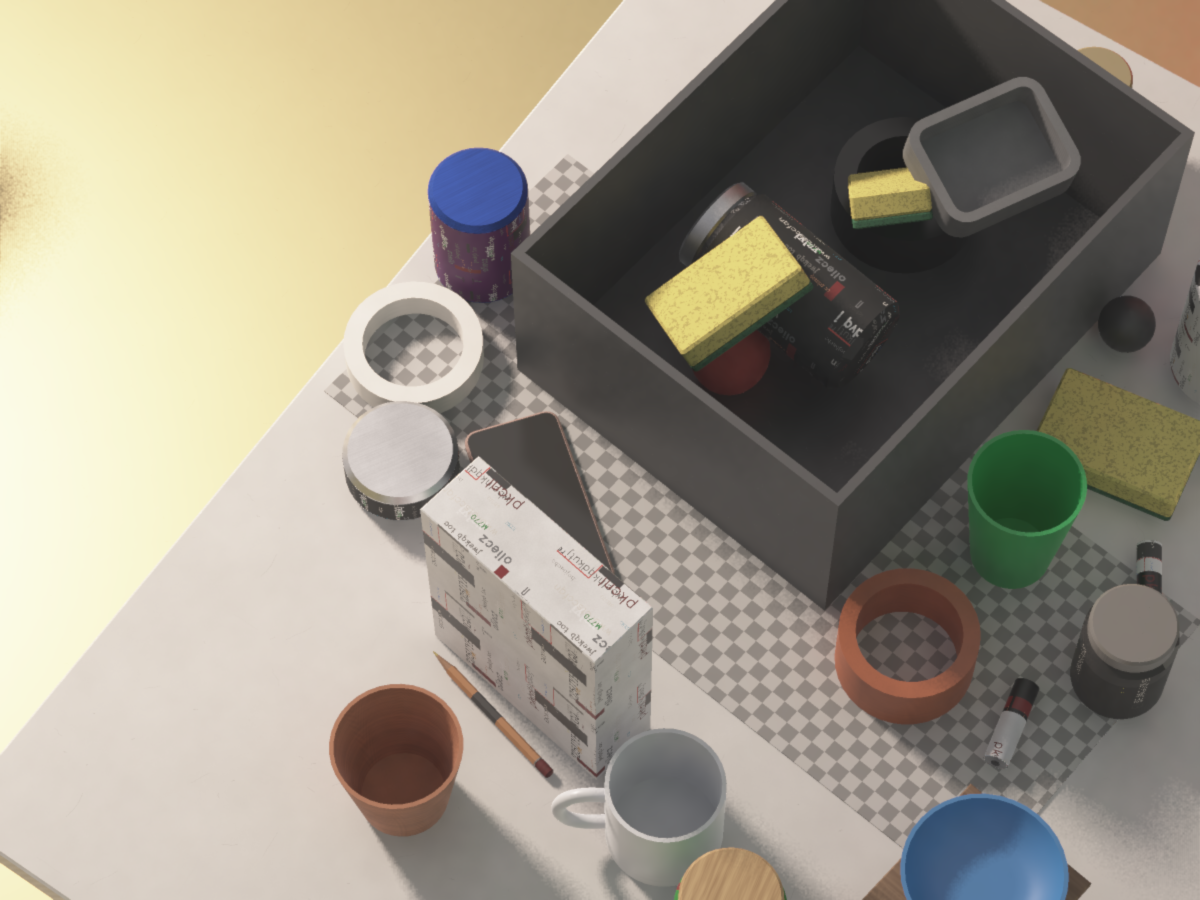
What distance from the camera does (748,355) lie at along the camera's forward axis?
95.44 inches

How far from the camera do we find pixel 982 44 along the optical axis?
97.74 inches

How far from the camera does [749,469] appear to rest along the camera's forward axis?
7.562ft

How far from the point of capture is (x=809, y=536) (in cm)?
231.4

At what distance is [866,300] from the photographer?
7.809ft

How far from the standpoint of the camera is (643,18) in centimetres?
263.2

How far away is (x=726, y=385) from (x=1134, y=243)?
0.319m

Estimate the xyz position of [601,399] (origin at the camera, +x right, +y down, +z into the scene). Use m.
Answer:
(0.001, -0.037, 2.408)

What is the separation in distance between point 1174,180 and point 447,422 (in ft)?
1.837

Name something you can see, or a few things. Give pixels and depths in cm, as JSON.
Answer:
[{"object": "mug", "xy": [656, 805], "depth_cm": 232.1}, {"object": "tray", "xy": [992, 156], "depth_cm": 242.8}]

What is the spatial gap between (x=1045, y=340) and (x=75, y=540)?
1.090 meters

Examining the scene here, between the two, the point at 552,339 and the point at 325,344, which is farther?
the point at 325,344

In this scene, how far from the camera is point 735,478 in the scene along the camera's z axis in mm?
2334

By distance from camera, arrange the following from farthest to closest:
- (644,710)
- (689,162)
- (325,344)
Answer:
(325,344), (689,162), (644,710)

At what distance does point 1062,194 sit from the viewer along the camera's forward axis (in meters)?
2.549

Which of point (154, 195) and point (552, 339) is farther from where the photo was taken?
point (154, 195)

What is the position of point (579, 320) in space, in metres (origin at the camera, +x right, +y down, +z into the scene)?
(-0.014, -0.091, 2.332)

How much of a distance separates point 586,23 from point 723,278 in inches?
42.33
